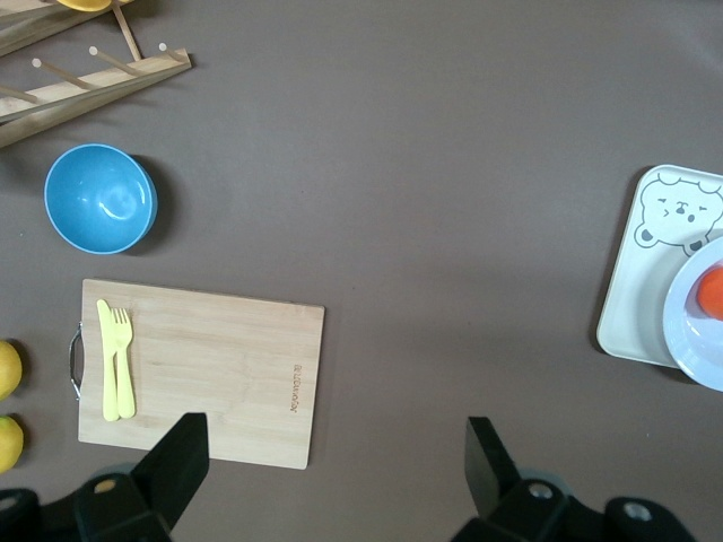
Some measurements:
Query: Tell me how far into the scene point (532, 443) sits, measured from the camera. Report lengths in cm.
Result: 62.8
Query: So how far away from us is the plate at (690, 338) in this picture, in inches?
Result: 23.8
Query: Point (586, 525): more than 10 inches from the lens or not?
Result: no
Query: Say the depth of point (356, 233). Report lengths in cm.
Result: 59.0
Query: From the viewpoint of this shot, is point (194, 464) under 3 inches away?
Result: no
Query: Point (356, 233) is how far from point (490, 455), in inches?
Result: 19.0
